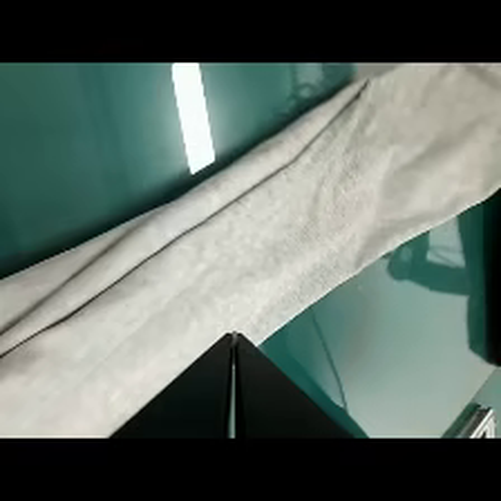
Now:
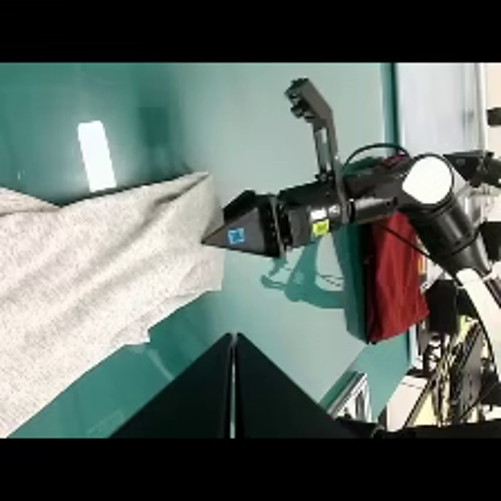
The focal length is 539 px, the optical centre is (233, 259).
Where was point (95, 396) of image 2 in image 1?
out of view
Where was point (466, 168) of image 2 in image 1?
out of view
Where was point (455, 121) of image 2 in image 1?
out of view
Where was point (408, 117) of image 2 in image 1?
out of view
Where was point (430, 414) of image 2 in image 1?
out of view
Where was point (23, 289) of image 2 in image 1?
out of view
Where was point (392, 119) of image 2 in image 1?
out of view
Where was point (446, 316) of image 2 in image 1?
out of view
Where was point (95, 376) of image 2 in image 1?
out of view
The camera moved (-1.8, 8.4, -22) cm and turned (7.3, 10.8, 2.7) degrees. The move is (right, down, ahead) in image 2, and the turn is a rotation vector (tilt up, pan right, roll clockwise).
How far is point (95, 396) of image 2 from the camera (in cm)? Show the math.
Same point in image 1: out of view, so can't triangulate
Depth by eye ≈ 47.6 cm
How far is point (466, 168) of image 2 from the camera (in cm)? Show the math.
Same point in image 1: out of view, so can't triangulate
Depth by eye ≈ 143.1 cm
